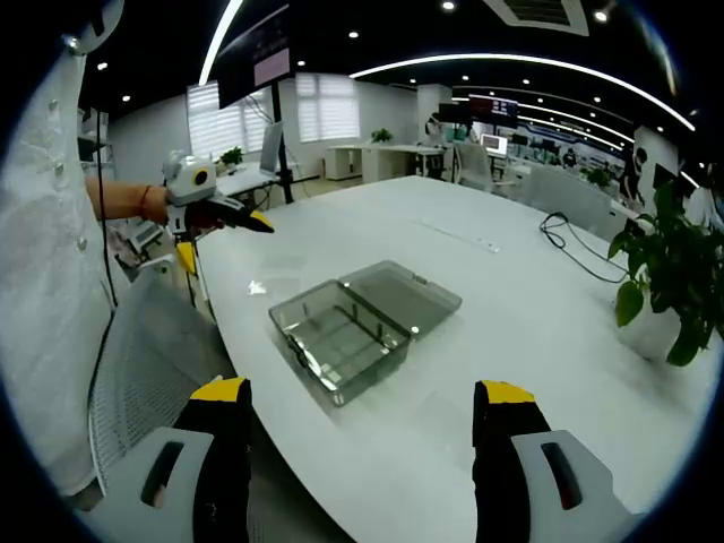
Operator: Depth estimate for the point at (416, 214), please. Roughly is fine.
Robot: about 720 mm
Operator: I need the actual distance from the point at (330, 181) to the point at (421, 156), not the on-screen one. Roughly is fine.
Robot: about 1925 mm
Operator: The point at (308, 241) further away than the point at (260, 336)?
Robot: yes
